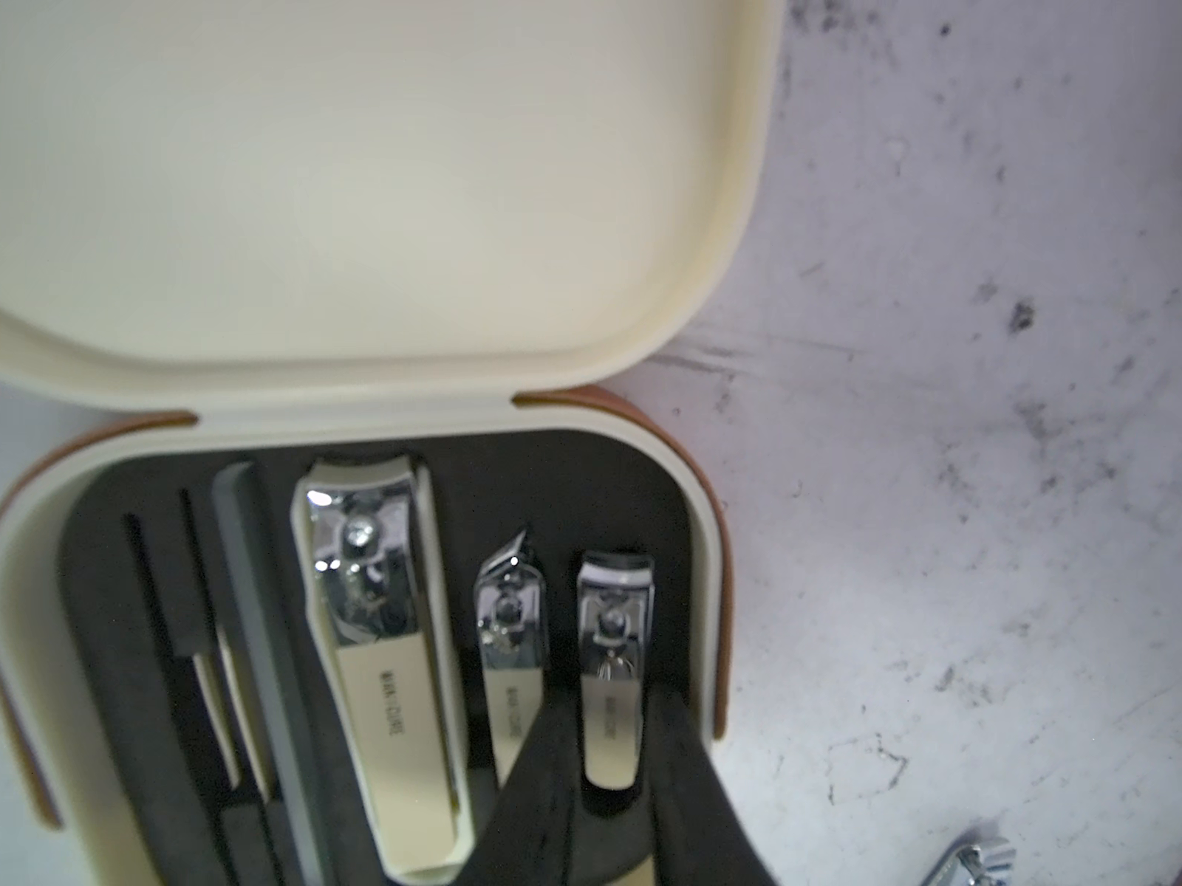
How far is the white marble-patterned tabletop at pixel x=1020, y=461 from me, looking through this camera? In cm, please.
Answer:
11.1 cm
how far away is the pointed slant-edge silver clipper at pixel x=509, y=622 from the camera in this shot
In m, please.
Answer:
0.083 m
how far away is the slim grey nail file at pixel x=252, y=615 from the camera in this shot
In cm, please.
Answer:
7.7 cm
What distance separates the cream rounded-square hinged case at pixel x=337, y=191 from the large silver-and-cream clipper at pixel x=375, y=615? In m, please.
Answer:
0.057 m
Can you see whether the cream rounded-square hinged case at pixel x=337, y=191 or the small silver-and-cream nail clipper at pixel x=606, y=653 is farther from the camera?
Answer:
the small silver-and-cream nail clipper
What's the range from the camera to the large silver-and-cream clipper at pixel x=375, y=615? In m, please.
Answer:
0.077 m
